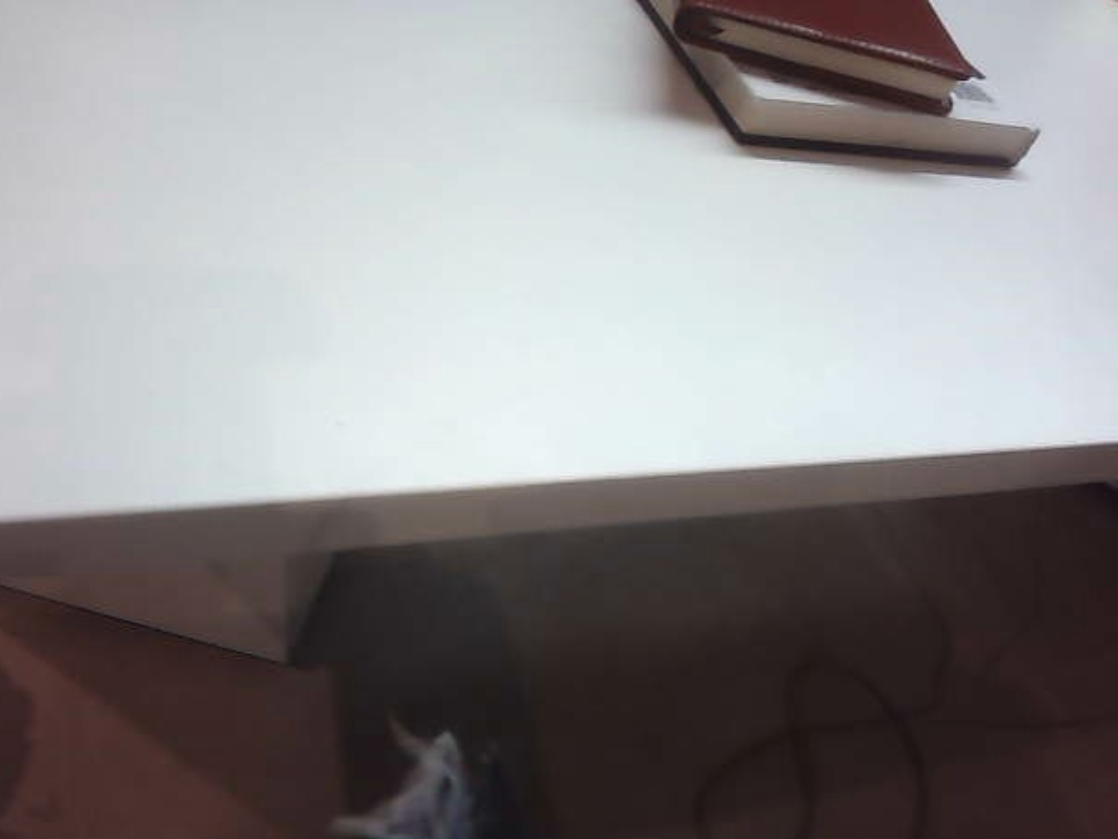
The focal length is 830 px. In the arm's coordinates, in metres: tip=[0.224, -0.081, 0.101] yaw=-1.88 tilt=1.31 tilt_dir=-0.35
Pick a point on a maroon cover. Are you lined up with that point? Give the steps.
Maroon cover: at (904, 32)
Going straight down, the gripper lands: below the image
Error right in the image ≈ 0.187 m
Error up in the image ≈ 0.406 m
Image right, in the arm's axes = (cos(yaw), sin(yaw)) = (cos(-1.88), sin(-1.88)) = (-0.304, -0.953)
Image up, in the arm's axes = (-sin(yaw), cos(yaw)) = (0.953, -0.304)
Move = error right * image right + error up * image up = 0.187 * (-0.304, -0.953) + 0.406 * (0.953, -0.304) = (0.330, -0.302) m
Goal = tip + move = (0.224, -0.081) + (0.330, -0.302) = (0.554, -0.383) m
Length of the move = sqrt(0.330^2 + (-0.302)^2) = 0.447 m
Lined up (within 0.02 m)? 0.447 >= 0.02, so no
